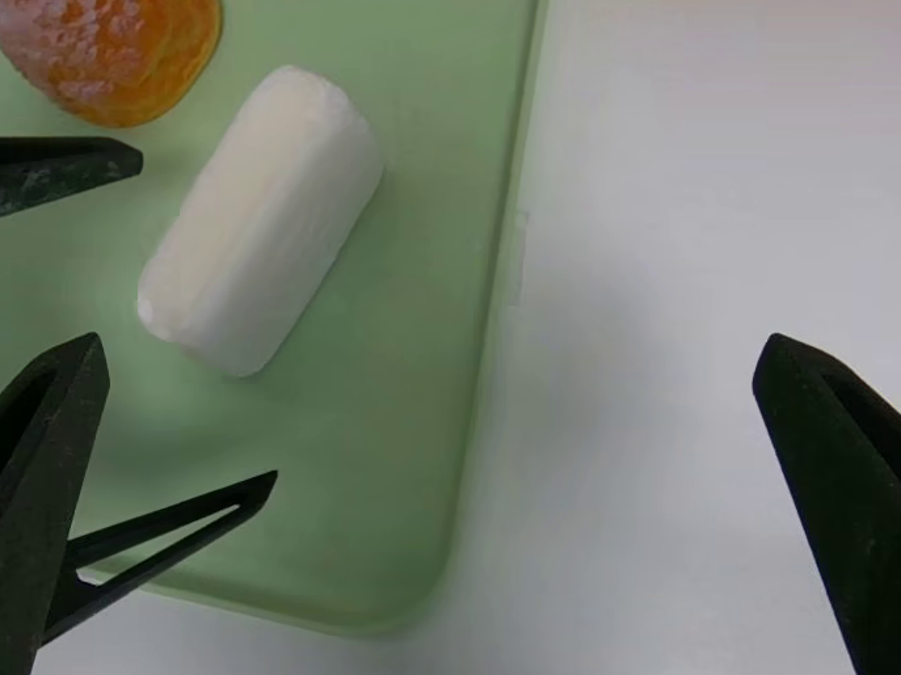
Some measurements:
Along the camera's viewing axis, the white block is 23.1 centimeters out.
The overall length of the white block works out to 8.3 centimeters.
